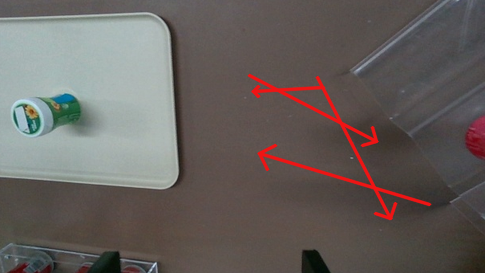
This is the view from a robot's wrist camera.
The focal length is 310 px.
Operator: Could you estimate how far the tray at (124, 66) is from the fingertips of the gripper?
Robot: ~0.385 m
